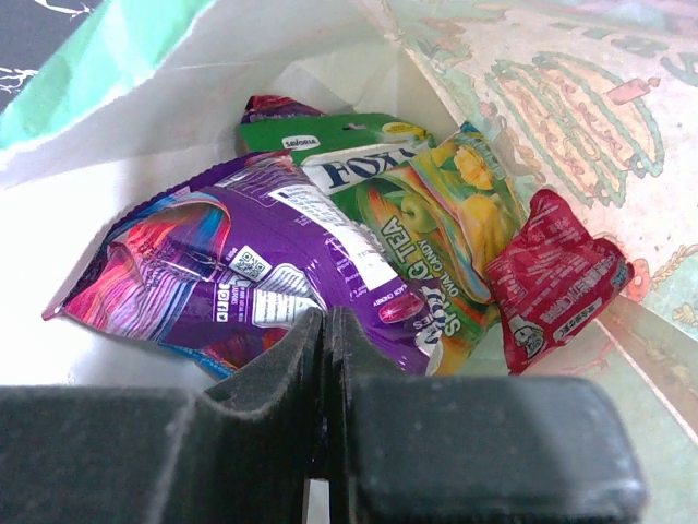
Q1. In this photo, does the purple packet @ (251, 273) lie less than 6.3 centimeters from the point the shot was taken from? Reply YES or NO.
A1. NO

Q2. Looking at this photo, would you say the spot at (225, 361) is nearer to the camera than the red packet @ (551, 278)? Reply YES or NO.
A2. YES

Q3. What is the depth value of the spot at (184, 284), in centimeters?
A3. 13.1

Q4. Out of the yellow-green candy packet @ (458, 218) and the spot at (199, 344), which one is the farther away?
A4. yellow-green candy packet @ (458, 218)

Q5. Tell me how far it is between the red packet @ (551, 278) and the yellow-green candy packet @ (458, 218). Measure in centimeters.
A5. 5.7

